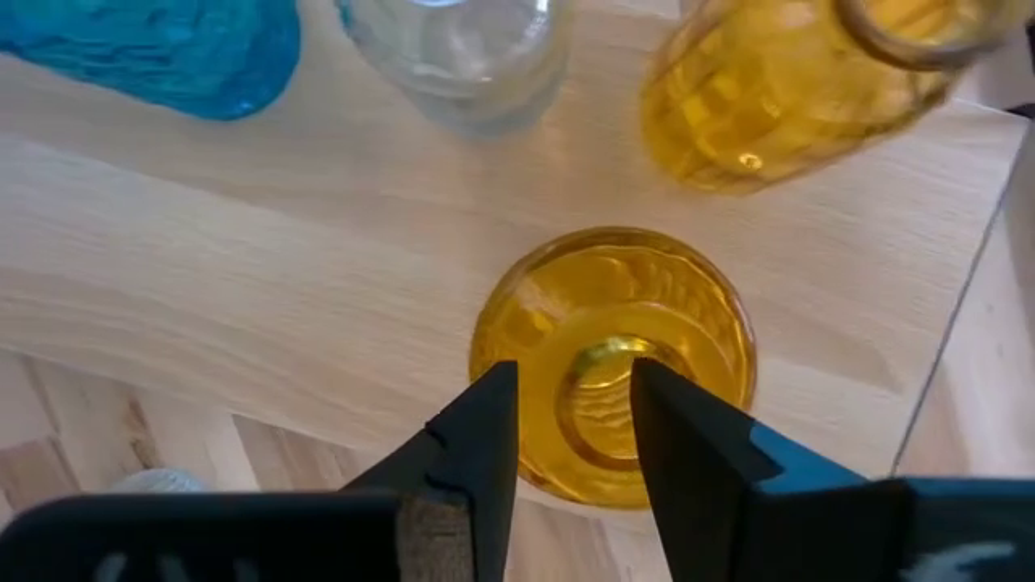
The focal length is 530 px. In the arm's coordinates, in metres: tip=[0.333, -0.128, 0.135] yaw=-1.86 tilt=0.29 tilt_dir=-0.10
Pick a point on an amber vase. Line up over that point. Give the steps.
Amber vase: pixel (613, 359)
Spot straight below the gripper: (577, 375)
Offset right in the image ≈ 0.007 m
Offset up in the image ≈ 0.003 m
Image right, in the arm's axes = (cos(yaw), sin(yaw)) = (cos(-1.86), sin(-1.86)) = (-0.285, -0.958)
Image up, in the arm's axes = (-sin(yaw), cos(yaw)) = (0.958, -0.285)
Move = offset right · image right + offset up · image up = 0.007 · (-0.285, -0.958) + 0.003 · (0.958, -0.285) = (0.001, -0.008) m
New position = tip + move = (0.333, -0.128) + (0.001, -0.008) = (0.334, -0.136) m
Length of the move = √(0.001² + (-0.008)²) = 0.008 m
Already lined up (within 0.02 m)? 0.008 < 0.02, so yes
